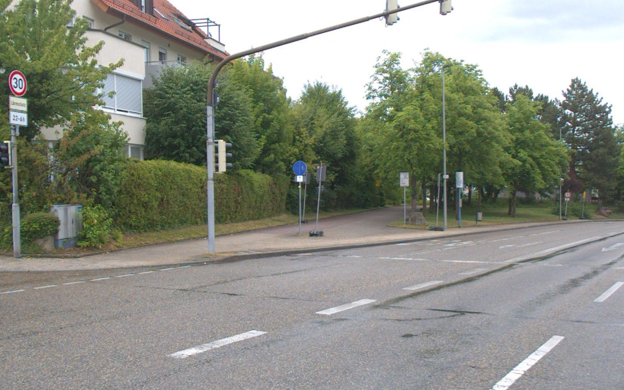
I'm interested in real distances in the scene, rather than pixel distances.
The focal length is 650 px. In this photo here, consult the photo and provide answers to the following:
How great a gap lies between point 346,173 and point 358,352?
152ft

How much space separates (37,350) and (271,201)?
29522mm

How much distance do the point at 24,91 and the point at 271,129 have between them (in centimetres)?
2098

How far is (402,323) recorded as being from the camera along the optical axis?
829 centimetres

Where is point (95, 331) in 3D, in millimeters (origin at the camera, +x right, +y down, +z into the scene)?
(-2692, 1616, 8020)

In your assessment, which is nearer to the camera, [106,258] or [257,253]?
[106,258]

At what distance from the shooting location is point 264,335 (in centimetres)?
747

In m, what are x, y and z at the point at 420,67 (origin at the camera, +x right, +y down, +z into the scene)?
(6.29, -7.07, 37.84)

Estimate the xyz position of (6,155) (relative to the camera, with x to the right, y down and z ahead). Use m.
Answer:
(-7.29, -0.90, 15.36)

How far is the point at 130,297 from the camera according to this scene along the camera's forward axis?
10.7 metres

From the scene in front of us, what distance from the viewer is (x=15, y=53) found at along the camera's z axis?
1629 centimetres

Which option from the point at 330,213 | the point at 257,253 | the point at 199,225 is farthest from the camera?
the point at 330,213

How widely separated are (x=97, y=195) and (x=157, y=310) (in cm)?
959

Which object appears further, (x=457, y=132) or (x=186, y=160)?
(x=457, y=132)

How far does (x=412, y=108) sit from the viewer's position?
35256 mm

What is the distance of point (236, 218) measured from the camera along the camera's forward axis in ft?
99.9

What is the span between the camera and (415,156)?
1406 inches

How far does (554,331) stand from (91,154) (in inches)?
575

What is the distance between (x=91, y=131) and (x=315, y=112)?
25736 millimetres

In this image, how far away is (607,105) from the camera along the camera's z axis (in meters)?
74.5

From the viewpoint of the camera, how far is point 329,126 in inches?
1653

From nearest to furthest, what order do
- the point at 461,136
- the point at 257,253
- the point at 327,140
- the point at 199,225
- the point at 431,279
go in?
the point at 431,279, the point at 257,253, the point at 199,225, the point at 461,136, the point at 327,140

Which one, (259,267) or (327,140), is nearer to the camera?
(259,267)
